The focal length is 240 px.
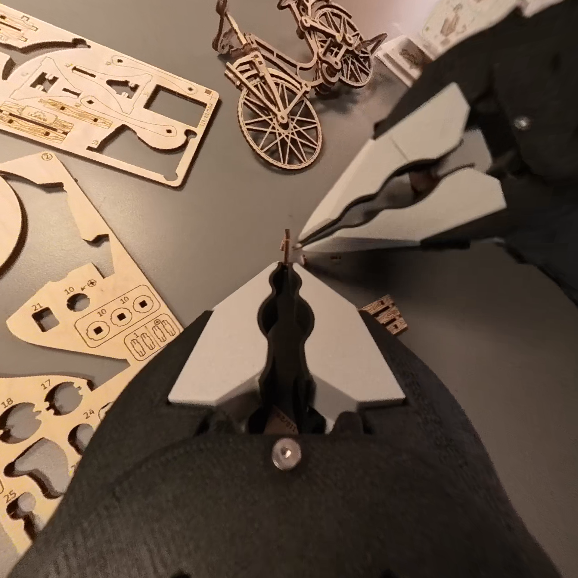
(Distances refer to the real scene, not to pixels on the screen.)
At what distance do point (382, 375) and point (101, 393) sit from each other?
123 mm

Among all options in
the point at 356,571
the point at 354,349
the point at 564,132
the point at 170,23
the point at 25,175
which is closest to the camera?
the point at 356,571

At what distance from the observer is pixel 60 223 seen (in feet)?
0.427

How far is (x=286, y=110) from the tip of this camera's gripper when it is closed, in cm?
11.6

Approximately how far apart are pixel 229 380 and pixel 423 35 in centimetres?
42.6

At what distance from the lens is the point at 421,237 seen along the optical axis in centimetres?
12.8

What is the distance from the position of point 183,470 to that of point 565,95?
189 mm

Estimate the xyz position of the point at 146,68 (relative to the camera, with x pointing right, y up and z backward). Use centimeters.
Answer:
(-10.0, 15.6, -17.1)

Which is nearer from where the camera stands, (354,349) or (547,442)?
(354,349)

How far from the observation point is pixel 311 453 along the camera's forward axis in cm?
5.0

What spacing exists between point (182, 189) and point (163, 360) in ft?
0.398

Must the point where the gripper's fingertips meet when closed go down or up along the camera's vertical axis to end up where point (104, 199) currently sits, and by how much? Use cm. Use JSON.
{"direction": "up", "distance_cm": 3.7}

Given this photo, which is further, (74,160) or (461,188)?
(74,160)

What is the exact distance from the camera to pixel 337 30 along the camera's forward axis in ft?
0.694

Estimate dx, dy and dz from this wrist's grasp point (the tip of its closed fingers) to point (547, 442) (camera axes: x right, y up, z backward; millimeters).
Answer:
(182, -124, -19)

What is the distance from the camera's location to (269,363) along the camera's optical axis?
0.243ft

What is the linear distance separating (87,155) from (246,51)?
12.6 cm

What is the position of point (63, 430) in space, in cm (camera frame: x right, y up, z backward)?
(-9.7, -6.1, -10.4)

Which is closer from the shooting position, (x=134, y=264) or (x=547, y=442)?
(x=134, y=264)

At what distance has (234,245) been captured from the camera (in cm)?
15.3

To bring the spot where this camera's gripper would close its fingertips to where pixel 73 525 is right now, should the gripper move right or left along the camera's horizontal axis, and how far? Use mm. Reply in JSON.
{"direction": "left", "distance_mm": 39}

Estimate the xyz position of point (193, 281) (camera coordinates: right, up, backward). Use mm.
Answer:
(-55, 4, -140)

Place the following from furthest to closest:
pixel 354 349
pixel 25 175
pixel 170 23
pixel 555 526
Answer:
pixel 170 23
pixel 555 526
pixel 25 175
pixel 354 349

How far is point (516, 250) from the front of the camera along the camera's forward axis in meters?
0.217

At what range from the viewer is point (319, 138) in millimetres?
191

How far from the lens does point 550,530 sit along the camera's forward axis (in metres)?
0.152

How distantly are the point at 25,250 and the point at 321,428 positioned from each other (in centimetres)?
18.0
